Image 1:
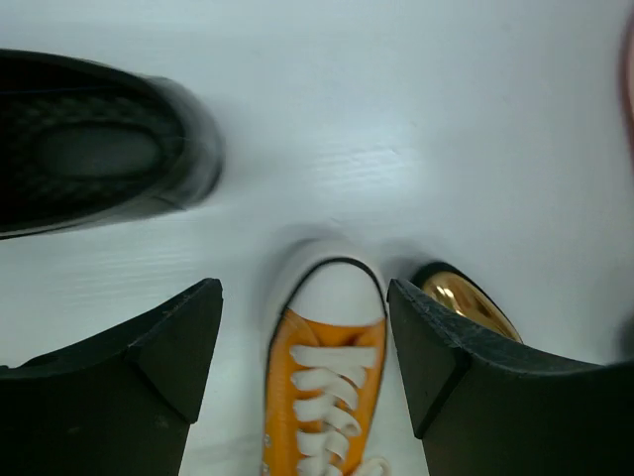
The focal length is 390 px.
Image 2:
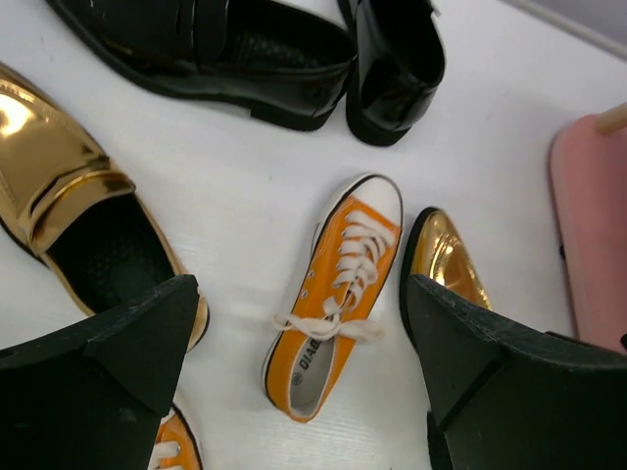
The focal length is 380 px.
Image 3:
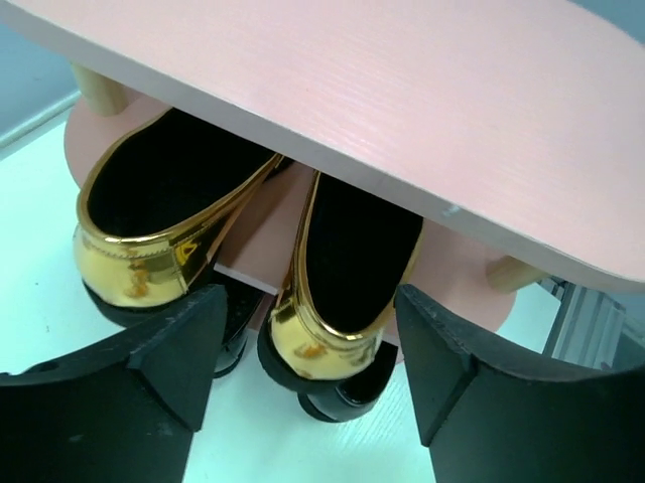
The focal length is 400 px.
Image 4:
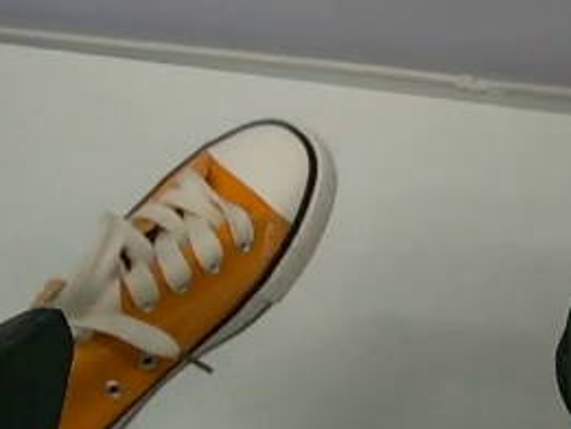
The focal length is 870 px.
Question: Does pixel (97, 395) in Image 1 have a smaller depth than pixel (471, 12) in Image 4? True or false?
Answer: true

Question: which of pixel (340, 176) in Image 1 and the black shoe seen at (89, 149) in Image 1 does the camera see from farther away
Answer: pixel (340, 176) in Image 1

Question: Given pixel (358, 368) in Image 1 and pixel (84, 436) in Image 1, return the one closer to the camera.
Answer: pixel (84, 436) in Image 1

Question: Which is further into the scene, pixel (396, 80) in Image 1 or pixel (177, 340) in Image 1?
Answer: pixel (396, 80) in Image 1

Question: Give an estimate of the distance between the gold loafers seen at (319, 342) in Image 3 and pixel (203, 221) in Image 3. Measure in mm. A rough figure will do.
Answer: roughly 87 mm

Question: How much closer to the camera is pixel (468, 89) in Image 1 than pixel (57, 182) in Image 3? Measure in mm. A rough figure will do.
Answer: 192 mm

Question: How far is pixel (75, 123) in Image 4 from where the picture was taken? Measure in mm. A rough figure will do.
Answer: roughly 775 mm

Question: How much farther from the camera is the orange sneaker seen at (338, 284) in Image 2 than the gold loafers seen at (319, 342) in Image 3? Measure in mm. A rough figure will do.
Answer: 119 mm

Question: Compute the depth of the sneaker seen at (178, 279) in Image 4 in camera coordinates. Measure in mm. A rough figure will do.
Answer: roughly 391 mm

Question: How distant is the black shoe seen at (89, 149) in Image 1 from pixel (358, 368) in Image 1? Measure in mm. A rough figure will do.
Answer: roughly 198 mm

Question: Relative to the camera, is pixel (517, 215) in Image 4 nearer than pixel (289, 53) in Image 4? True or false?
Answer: true

